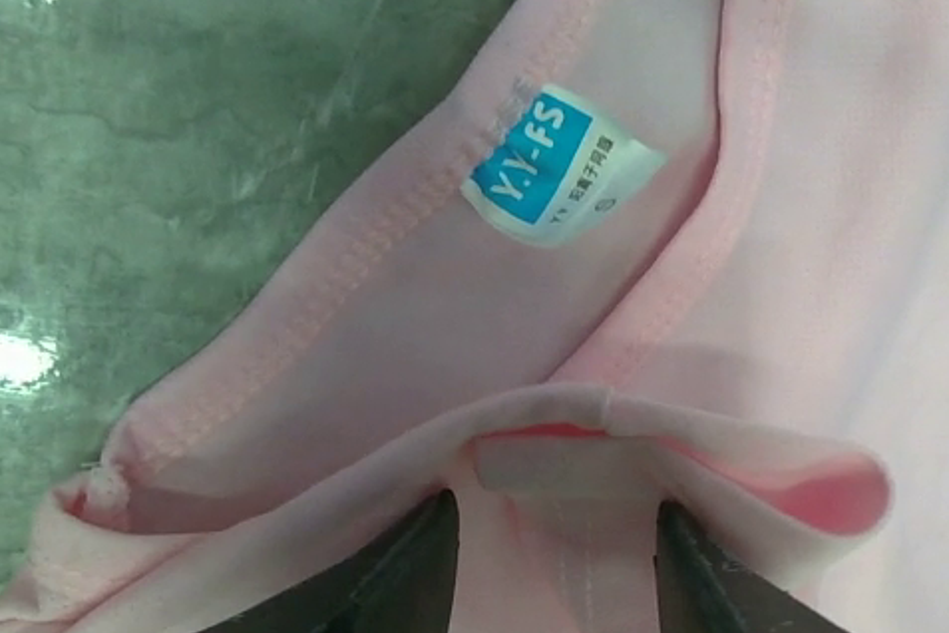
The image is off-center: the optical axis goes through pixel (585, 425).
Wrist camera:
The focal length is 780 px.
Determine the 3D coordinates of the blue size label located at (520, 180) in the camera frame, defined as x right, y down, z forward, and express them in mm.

(-11, -42, 133)

